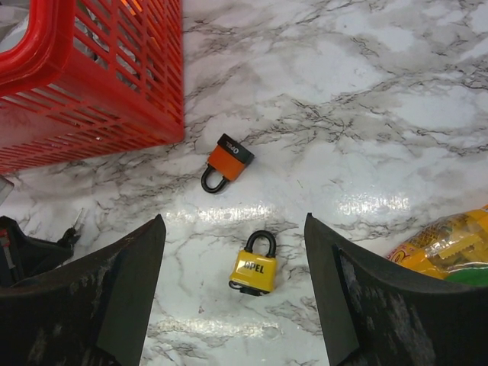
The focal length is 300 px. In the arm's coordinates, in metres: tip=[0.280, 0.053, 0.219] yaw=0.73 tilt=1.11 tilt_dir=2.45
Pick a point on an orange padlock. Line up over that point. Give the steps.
Orange padlock: at (229, 158)
Where the gripper would land: (294, 238)
Offset right in the picture ≈ -0.069 m
Offset up in the picture ≈ 0.095 m
Picture right, in the arm's axes = (cos(yaw), sin(yaw)) = (cos(0.73), sin(0.73)) = (0.745, 0.667)
Picture up, in the arm's axes = (-sin(yaw), cos(yaw)) = (-0.667, 0.745)
Move = offset right × picture right + offset up × picture up = -0.069 × (0.745, 0.667) + 0.095 × (-0.667, 0.745) = (-0.115, 0.025) m
New position = tip + move = (0.280, 0.053) + (-0.115, 0.025) = (0.165, 0.078) m
Distance to move = √((-0.115)² + 0.025²) = 0.118 m
Already lined up (within 0.02 m)? 0.118 ≥ 0.02, so no
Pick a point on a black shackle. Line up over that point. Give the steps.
Black shackle: at (264, 234)
Where the gripper would land: (294, 238)
Offset right in the picture ≈ -0.031 m
Offset up in the picture ≈ 0.005 m
Picture right, in the arm's axes = (cos(yaw), sin(yaw)) = (cos(0.73), sin(0.73)) = (0.745, 0.667)
Picture up, in the arm's axes = (-sin(yaw), cos(yaw)) = (-0.667, 0.745)
Move = offset right × picture right + offset up × picture up = -0.031 × (0.745, 0.667) + 0.005 × (-0.667, 0.745) = (-0.026, -0.017) m
New position = tip + move = (0.280, 0.053) + (-0.026, -0.017) = (0.254, 0.036) m
Distance to move = √((-0.026)² + (-0.017)²) = 0.031 m
Already lined up (within 0.02 m)? 0.031 ≥ 0.02, so no
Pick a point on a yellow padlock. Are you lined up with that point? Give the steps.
Yellow padlock: at (252, 277)
Where the gripper would land: (294, 238)
Offset right in the picture ≈ -0.042 m
Offset up in the picture ≈ -0.041 m
Picture right, in the arm's axes = (cos(yaw), sin(yaw)) = (cos(0.73), sin(0.73)) = (0.745, 0.667)
Picture up, in the arm's axes = (-sin(yaw), cos(yaw)) = (-0.667, 0.745)
Move = offset right × picture right + offset up × picture up = -0.042 × (0.745, 0.667) + (-0.041) × (-0.667, 0.745) = (-0.004, -0.059) m
New position = tip + move = (0.280, 0.053) + (-0.004, -0.059) = (0.276, -0.006) m
Distance to move = √((-0.004)² + (-0.059)²) = 0.059 m
Lined up (within 0.02 m)? 0.059 ≥ 0.02, so no
